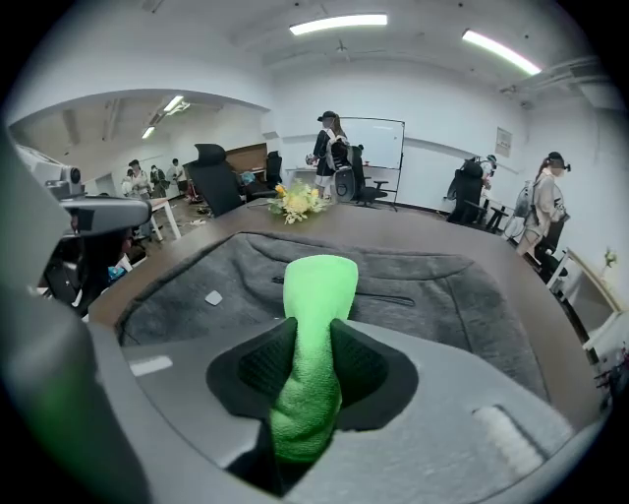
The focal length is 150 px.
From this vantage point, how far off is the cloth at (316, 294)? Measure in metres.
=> 0.107 m
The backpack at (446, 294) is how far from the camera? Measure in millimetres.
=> 120 mm
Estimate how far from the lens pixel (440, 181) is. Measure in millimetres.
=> 2399 mm
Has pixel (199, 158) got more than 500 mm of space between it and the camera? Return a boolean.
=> true
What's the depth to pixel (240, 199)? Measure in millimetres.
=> 1298 mm
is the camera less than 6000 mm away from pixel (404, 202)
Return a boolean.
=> true
